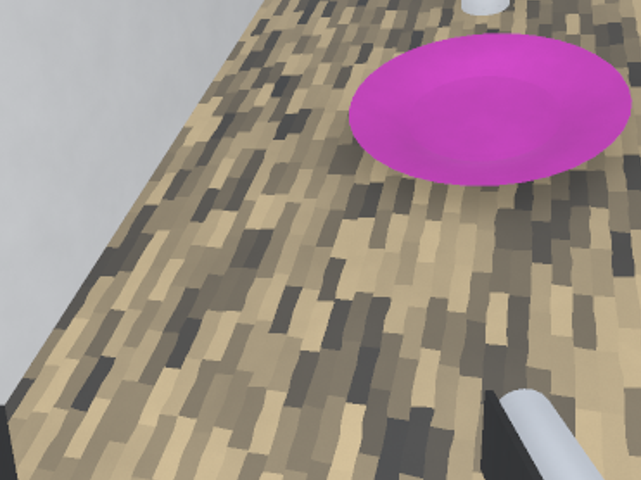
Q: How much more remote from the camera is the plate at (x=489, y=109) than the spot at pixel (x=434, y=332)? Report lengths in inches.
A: 4.1
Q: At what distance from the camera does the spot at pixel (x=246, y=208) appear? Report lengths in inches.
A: 14.6
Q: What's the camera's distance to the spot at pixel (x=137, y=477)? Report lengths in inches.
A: 10.3
